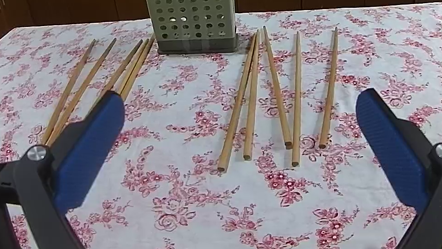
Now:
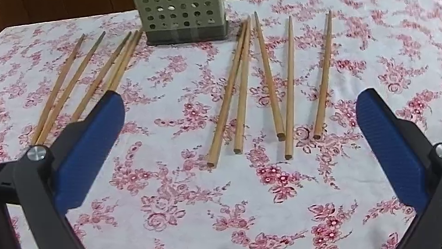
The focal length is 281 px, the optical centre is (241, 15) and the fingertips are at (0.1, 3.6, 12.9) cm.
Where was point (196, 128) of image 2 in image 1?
[207, 134]
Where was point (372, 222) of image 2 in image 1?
[372, 226]
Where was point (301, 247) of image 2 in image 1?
[306, 248]
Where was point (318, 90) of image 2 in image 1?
[324, 103]
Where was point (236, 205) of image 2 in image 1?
[245, 207]
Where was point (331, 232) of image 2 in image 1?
[334, 235]
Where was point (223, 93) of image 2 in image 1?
[233, 103]
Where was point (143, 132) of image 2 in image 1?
[155, 137]
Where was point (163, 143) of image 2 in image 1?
[174, 148]
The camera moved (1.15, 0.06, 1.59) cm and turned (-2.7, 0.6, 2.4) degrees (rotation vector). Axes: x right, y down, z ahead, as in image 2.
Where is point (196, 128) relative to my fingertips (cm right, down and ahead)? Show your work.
In image 1: (207, 134)
Lens distortion: too large to triangulate
Depth ≈ 26.7 cm
Right of the camera ≈ -4.6 cm
Down from the camera ≈ 11.4 cm
Offset = (right, down, depth) − fingertips = (-4.6, 11.4, 26.7) − (0.1, 3.6, 12.9) = (-4.7, 7.8, 13.8) cm
Between the fingers? no
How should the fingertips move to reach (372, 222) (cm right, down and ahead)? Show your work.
In image 1: (372, 226)
Lens distortion: too large to triangulate
Depth ≈ 15.2 cm
Right of the camera ≈ 9.9 cm
Down from the camera ≈ 15.7 cm
Offset = (right, down, depth) − fingertips = (9.9, 15.7, 15.2) − (0.1, 3.6, 12.9) = (9.8, 12.1, 2.3) cm
Between the fingers? no
